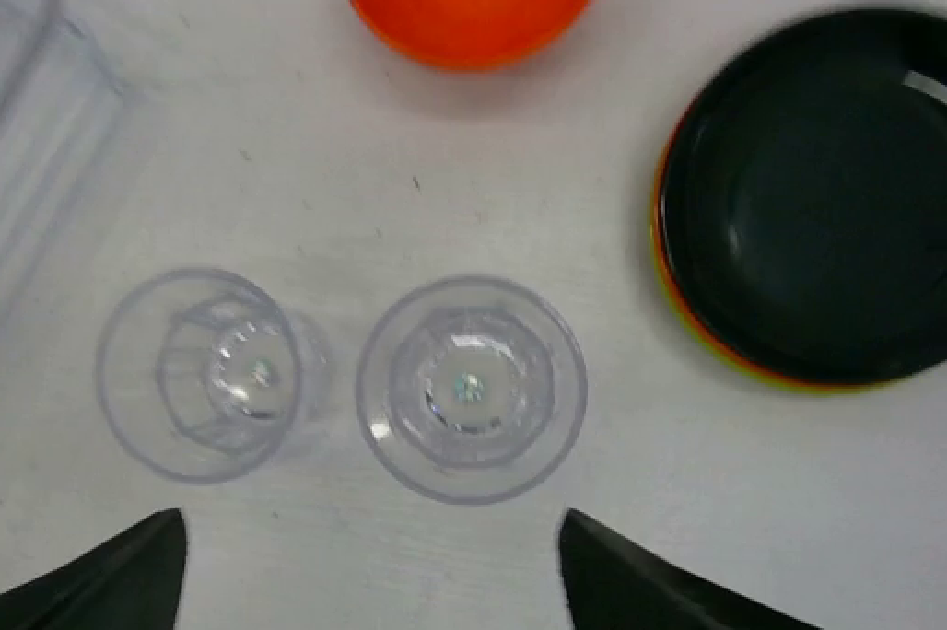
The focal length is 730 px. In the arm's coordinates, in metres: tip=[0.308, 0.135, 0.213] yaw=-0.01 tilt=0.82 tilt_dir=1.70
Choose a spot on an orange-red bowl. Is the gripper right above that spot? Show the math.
Orange-red bowl: at (452, 13)
Going straight down, the gripper lands at: (436, 421)
Error right in the picture ≈ 0.007 m
Error up in the picture ≈ 0.184 m
Picture right, in the arm's axes = (cos(yaw), sin(yaw)) = (cos(-0.01), sin(-0.01)) = (1.000, -0.010)
Picture up, in the arm's axes = (-sin(yaw), cos(yaw)) = (0.010, 1.000)
Move = error right × picture right + error up × picture up = 0.007 × (1.000, -0.010) + 0.184 × (0.010, 1.000) = (0.009, 0.184) m
Target = tip + move = (0.308, 0.135) + (0.009, 0.184) = (0.317, 0.319) m
Distance to move = √(0.009² + 0.184²) = 0.184 m
Lined up (within 0.02 m)? 0.184 ≥ 0.02, so no
